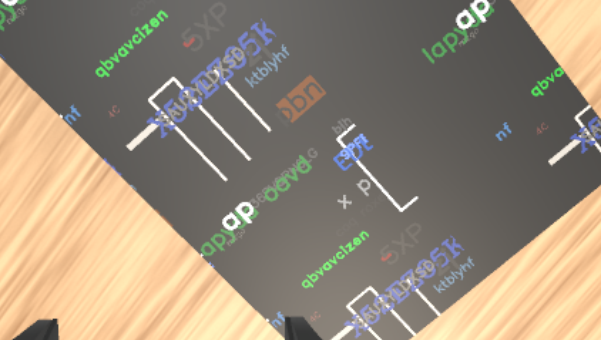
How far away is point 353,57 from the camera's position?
20.6 centimetres

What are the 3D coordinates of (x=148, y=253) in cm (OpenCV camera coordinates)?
(-5.3, 2.9, 22.6)

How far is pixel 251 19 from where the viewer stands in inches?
7.74

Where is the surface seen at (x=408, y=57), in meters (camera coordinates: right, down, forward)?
(0.033, -0.036, 0.209)

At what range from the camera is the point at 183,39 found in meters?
0.195

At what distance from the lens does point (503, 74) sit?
0.216m

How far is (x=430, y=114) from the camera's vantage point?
8.49 inches

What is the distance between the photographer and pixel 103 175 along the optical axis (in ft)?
0.704

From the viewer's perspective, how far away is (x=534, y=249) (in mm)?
250

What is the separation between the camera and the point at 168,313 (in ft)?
0.767
